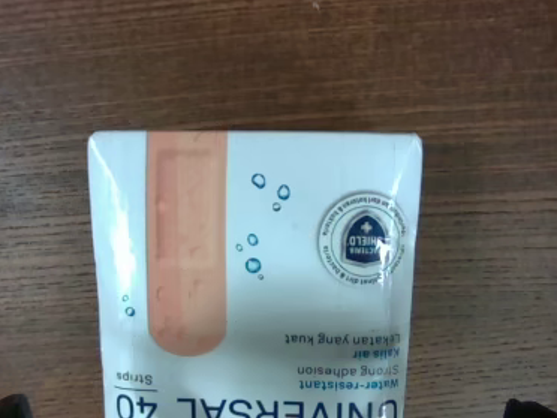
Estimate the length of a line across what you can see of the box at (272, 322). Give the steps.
True size ≈ 7.8 cm
Edge pixels: (99, 322), (409, 322)
Apparent size = 409 - 99 = 310 px
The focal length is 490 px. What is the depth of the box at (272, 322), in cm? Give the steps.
Distance = focal length * true size / apparent size = 490 * 7.8 / 310 = 12.3 cm
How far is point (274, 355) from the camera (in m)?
0.119
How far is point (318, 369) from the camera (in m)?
0.119
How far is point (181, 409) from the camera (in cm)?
12.1
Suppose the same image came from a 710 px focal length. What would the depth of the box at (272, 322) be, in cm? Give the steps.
Distance = focal length * true size / apparent size = 710 * 7.8 / 310 = 17.9 cm
